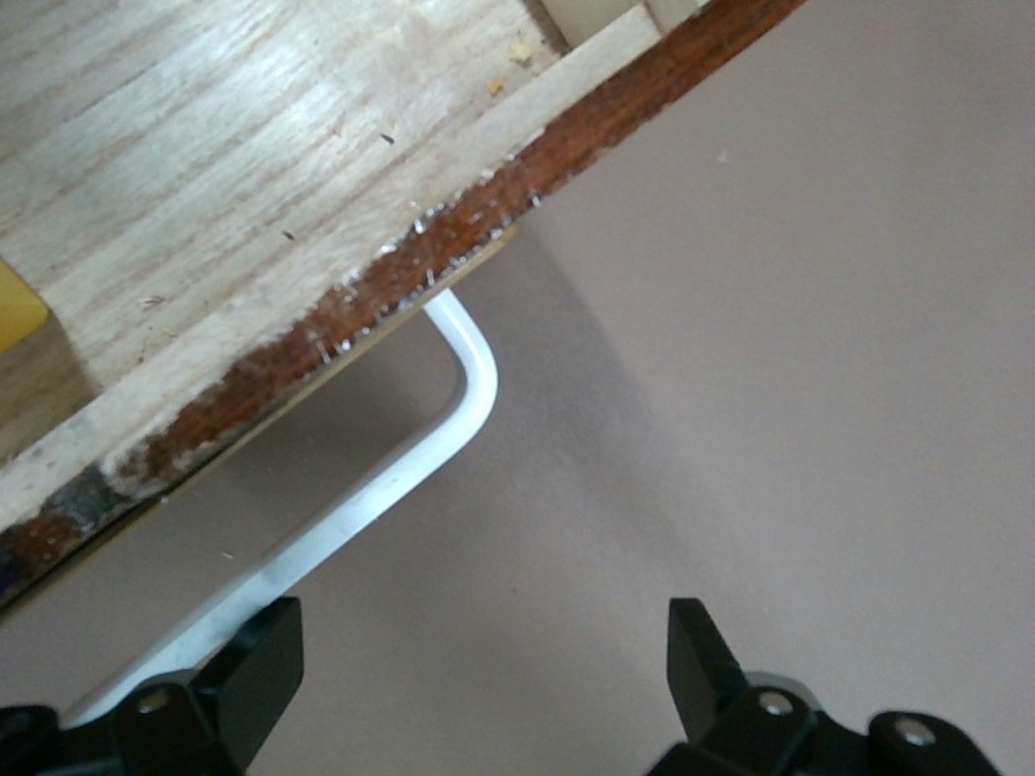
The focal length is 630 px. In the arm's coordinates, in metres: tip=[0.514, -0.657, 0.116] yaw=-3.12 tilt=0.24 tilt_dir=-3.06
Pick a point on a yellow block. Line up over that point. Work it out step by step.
Yellow block: pixel (23, 311)
Where the gripper would land: (435, 512)
Error right in the image: about -0.147 m
Error up in the image: about 0.090 m
Image right, in the arm's axes = (cos(yaw), sin(yaw)) = (cos(-3.12), sin(-3.12)) = (-1.000, -0.022)
Image up, in the arm's axes = (-sin(yaw), cos(yaw)) = (0.022, -1.000)
Move = error right * image right + error up * image up = -0.147 * (-1.000, -0.022) + 0.090 * (0.022, -1.000) = (0.149, -0.087) m
Goal = tip + move = (0.514, -0.657) + (0.149, -0.087) = (0.663, -0.744) m
Length of the move = sqrt(0.149^2 + (-0.087)^2) = 0.173 m
Lined up already (within 0.02 m)? 0.173 >= 0.02, so no
